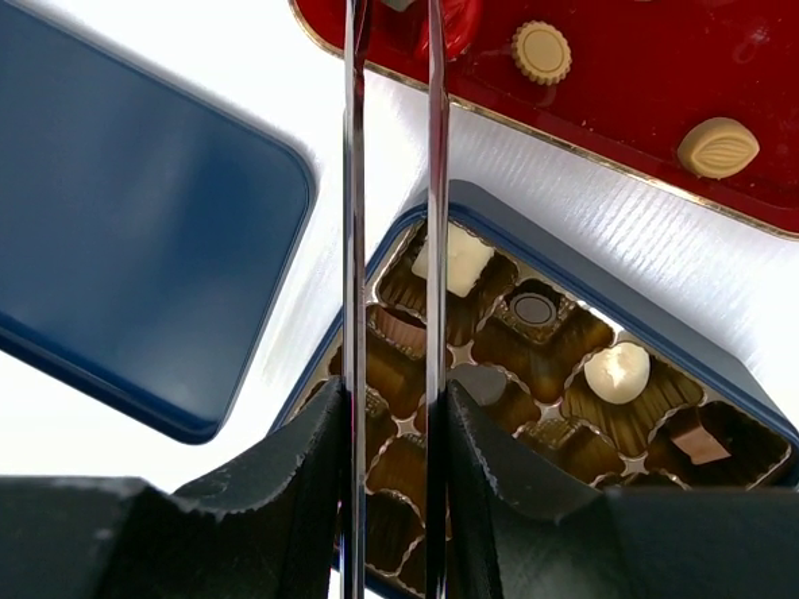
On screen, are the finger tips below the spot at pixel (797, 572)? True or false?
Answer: False
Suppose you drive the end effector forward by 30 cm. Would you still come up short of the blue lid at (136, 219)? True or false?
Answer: False
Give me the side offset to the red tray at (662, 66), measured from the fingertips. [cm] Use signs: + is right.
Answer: 10.0
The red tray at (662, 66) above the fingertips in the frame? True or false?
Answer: True
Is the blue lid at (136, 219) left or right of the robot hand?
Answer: left
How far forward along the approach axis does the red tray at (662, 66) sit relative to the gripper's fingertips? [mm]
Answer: 120
